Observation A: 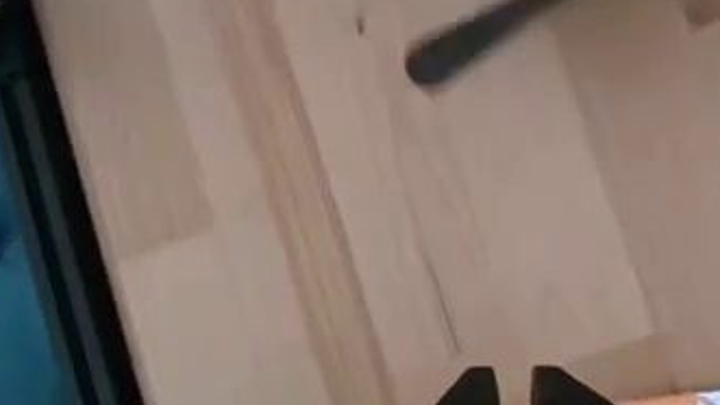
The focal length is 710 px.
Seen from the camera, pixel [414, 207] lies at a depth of 10 inches.
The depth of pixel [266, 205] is 11 inches.
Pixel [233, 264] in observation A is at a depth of 11 inches.
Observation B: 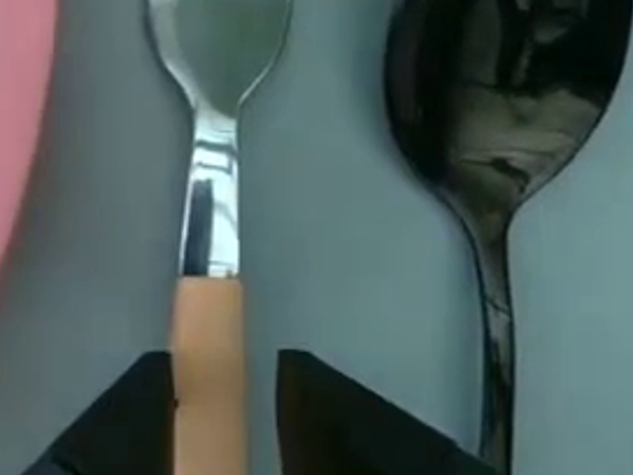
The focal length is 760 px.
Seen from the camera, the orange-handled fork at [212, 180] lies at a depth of 5 inches.
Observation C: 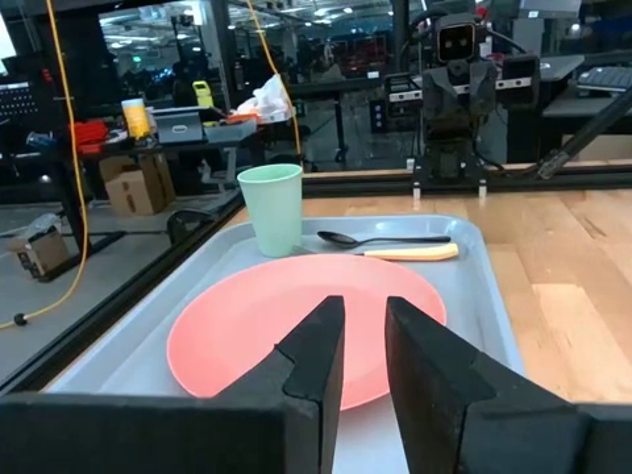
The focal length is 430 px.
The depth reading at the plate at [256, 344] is 15 inches.
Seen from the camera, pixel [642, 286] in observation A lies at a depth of 9 inches.
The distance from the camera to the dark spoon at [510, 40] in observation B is 5 inches.
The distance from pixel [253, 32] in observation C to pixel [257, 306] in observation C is 133 inches.
